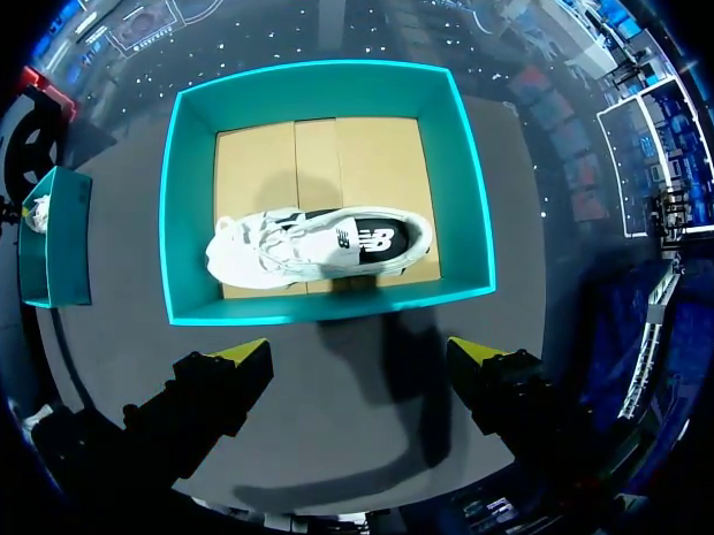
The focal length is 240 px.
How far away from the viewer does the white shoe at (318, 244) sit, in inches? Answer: 10.5
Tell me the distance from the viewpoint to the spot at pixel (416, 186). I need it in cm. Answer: 37.1
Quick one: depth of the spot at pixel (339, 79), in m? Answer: 0.251
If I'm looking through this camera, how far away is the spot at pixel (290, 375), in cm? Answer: 36.3
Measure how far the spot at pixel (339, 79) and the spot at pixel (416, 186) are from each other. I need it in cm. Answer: 20.5
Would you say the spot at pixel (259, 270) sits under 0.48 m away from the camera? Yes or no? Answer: Yes
